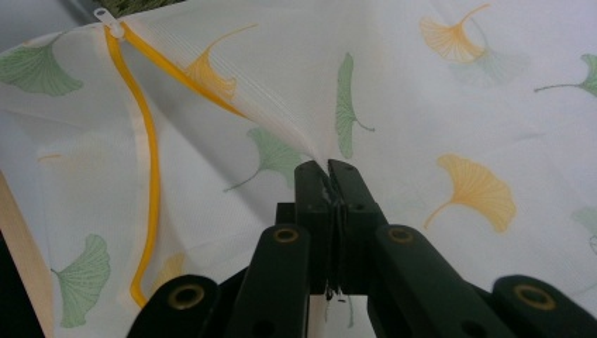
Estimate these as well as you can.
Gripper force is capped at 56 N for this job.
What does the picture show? A black gripper is at a white fabric item with a leaf print and a partly open yellow-orange zipper.
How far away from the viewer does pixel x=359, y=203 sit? 3.2 inches
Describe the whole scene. White fabric printed with green and yellow fan-shaped leaves fills most of the view. A yellow-orange zipper with a pale pull is partly open at the upper left. A black gripper reaches in from the bottom, with its jaws close together at the fabric.
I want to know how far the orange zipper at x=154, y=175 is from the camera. 8.8 inches
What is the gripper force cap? 56 N
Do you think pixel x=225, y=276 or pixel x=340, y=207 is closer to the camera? pixel x=340, y=207
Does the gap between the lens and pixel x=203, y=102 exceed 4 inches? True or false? true
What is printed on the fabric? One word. Leaves
